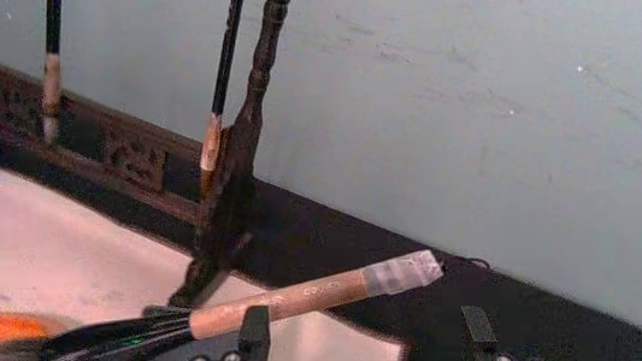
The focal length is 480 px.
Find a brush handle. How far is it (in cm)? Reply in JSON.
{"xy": [395, 276], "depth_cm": 20.2}
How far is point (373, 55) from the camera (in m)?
0.43
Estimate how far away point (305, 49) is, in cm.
44.9
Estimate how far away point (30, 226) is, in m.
0.35
